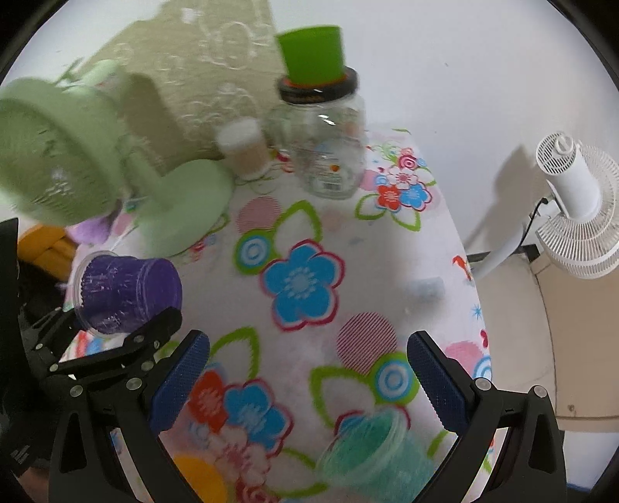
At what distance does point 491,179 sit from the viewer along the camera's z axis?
42.7cm

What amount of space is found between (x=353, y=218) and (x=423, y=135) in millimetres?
246

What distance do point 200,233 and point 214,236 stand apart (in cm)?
2.3

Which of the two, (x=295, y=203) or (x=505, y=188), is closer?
(x=295, y=203)

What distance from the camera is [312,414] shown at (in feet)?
0.61

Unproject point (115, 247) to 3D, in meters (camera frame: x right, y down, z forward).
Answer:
(-0.348, -0.031, 0.328)

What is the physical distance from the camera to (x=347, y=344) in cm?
20.7

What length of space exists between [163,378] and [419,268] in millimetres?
231

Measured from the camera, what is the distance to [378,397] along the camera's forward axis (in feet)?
0.60

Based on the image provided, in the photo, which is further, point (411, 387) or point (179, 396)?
point (411, 387)

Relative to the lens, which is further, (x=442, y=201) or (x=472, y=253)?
(x=472, y=253)

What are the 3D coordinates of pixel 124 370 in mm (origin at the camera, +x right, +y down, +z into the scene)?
(-95, 54, 87)

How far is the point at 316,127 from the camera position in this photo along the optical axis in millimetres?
184

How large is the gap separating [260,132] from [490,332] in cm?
114.1

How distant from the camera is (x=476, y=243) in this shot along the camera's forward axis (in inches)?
28.55

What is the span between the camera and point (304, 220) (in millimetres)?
271

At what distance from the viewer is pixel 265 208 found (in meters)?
0.29
